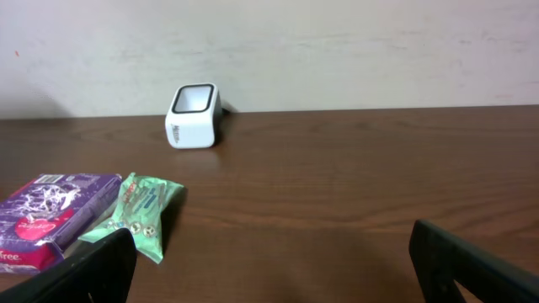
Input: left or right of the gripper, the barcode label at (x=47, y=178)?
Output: left
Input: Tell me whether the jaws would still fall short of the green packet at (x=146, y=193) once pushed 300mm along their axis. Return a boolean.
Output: false
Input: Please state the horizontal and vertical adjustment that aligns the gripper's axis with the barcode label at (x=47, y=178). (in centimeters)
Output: left by 28.6; down by 10.7
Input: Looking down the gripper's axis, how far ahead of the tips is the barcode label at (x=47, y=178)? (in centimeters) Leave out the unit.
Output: 23.0
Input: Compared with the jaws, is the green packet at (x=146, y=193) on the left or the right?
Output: left
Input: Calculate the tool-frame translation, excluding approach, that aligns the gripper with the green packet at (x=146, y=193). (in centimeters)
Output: left by 15.2; down by 11.9
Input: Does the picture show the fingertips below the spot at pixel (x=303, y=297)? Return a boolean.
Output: false
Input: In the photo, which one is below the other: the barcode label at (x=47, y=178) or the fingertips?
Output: the fingertips
